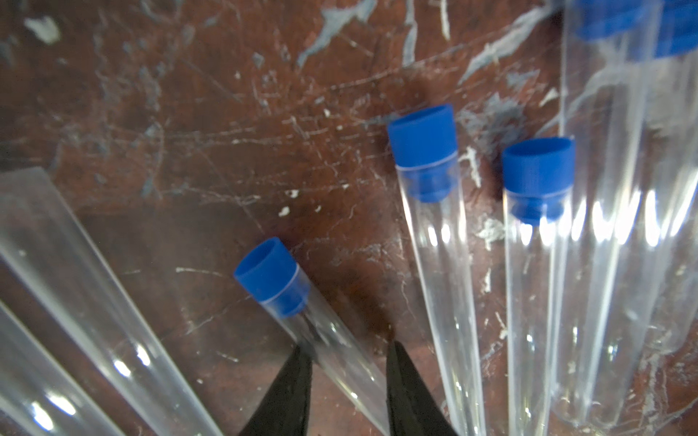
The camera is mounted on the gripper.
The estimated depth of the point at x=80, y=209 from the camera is 71 mm.
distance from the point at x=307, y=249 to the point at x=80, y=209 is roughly 66 mm
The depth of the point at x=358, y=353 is 97 mm.
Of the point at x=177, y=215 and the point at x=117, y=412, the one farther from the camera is the point at x=117, y=412.
